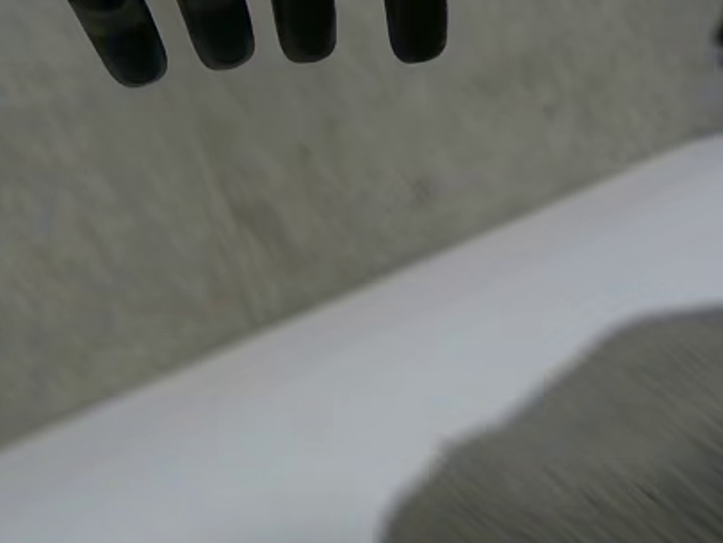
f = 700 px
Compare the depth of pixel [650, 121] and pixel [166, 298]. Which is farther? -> That's pixel [650, 121].
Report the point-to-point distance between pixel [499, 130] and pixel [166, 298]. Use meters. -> That's roughly 0.476 meters.
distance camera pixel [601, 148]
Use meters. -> The depth is 1.005 meters.
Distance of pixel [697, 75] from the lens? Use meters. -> I'd say 1.054 meters.
